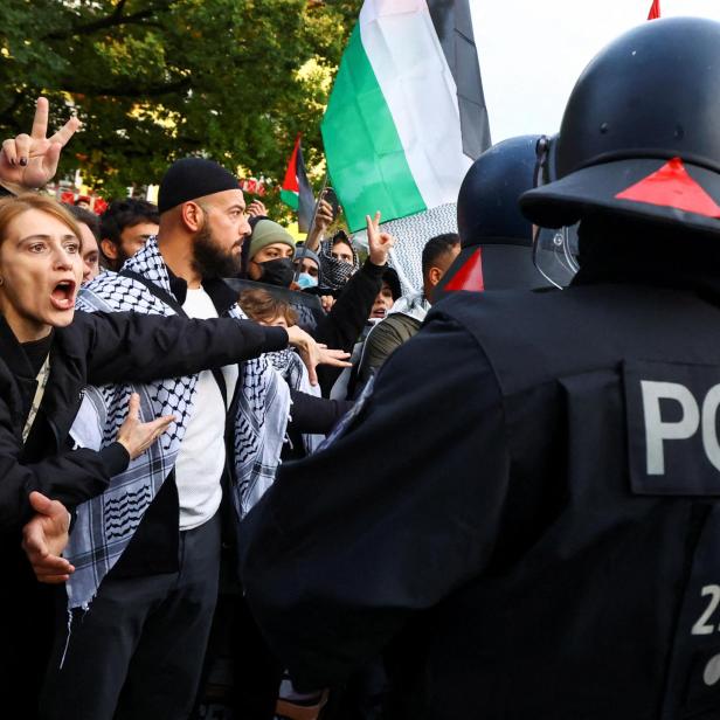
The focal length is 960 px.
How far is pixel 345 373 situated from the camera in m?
4.56

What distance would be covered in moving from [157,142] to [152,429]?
36.8 feet

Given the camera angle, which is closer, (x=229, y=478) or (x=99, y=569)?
(x=99, y=569)

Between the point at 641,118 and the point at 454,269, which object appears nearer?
the point at 641,118

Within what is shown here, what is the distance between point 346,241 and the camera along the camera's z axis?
769cm

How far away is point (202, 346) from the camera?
10.0ft

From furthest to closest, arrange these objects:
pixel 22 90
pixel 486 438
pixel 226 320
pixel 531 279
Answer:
pixel 22 90
pixel 226 320
pixel 531 279
pixel 486 438

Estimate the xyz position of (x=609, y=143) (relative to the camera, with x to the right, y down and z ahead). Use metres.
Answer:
(0.37, -0.32, 1.43)

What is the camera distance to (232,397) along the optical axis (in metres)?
3.36

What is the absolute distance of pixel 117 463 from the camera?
2.74 metres

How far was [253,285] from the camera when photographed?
435 centimetres

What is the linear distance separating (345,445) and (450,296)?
0.29m

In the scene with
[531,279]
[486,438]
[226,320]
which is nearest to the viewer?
[486,438]

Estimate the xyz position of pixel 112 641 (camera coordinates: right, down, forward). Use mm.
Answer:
(-739, 840, 2877)

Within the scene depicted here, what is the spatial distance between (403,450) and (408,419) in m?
0.04

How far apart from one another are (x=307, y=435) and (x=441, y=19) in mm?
2481

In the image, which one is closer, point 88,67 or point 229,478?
point 229,478

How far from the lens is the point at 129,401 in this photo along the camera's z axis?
2.98 metres

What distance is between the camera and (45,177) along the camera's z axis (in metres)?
3.24

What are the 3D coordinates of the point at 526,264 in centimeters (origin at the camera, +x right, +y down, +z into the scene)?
(47, -27, 271)

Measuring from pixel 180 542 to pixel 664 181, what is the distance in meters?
2.18

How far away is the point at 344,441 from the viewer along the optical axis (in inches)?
52.0

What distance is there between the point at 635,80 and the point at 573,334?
1.37 feet
